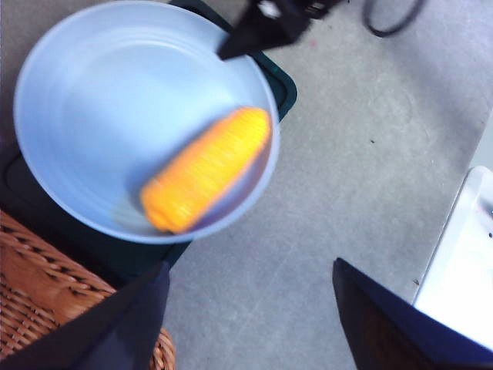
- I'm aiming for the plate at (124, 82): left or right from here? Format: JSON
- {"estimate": "left"}
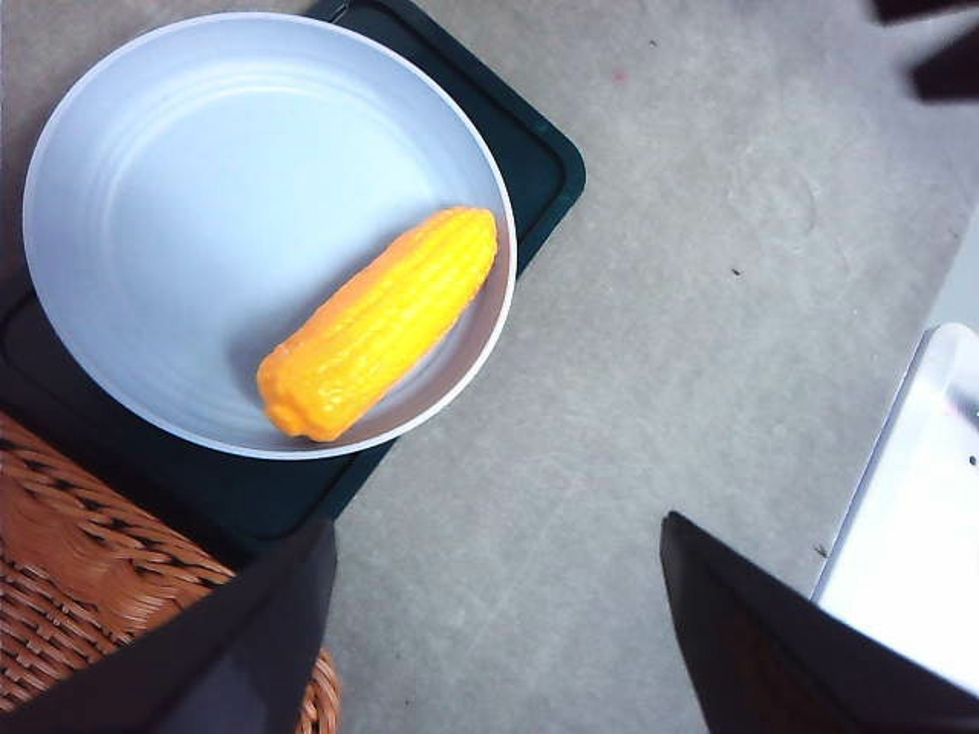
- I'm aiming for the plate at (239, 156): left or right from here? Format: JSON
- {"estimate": "left"}
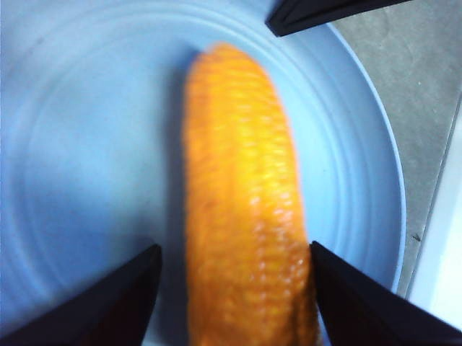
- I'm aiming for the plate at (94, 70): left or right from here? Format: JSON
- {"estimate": "left"}
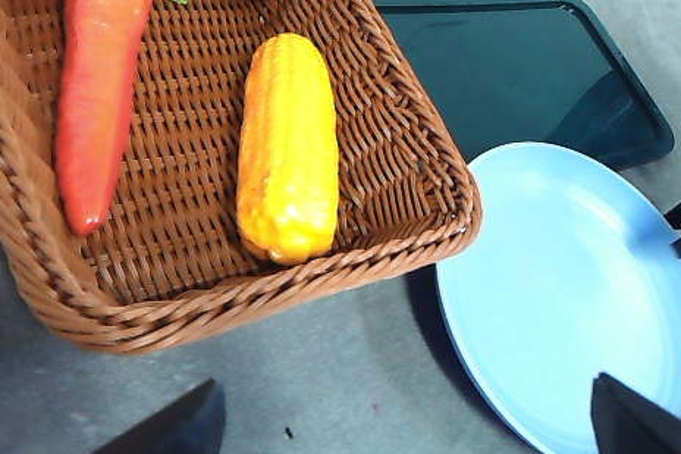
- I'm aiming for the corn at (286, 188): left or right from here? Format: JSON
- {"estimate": "left"}
